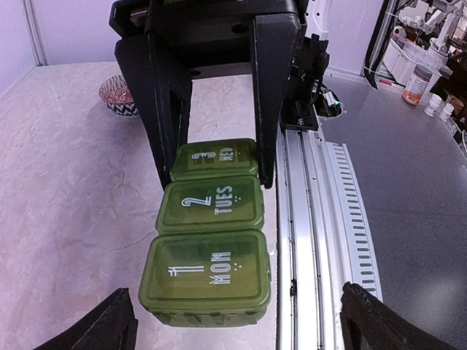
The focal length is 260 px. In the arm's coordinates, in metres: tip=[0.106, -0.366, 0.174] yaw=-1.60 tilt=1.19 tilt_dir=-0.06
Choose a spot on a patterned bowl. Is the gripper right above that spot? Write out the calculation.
Patterned bowl: at (114, 92)
Where the gripper would land: (237, 302)
Error right in the picture ≈ -0.210 m
Error up in the picture ≈ 0.373 m
Picture right, in the arm's axes = (cos(yaw), sin(yaw)) = (cos(-1.60), sin(-1.60)) = (-0.029, -1.000)
Picture up, in the arm's axes = (-sin(yaw), cos(yaw)) = (1.000, -0.029)
Move = error right × picture right + error up × picture up = -0.210 × (-0.029, -1.000) + 0.373 × (1.000, -0.029) = (0.379, 0.199) m
New position = tip + move = (0.106, -0.366) + (0.379, 0.199) = (0.485, -0.167) m
Distance to move = √(0.379² + 0.199²) = 0.428 m
Lined up (within 0.02 m)? 0.428 ≥ 0.02, so no
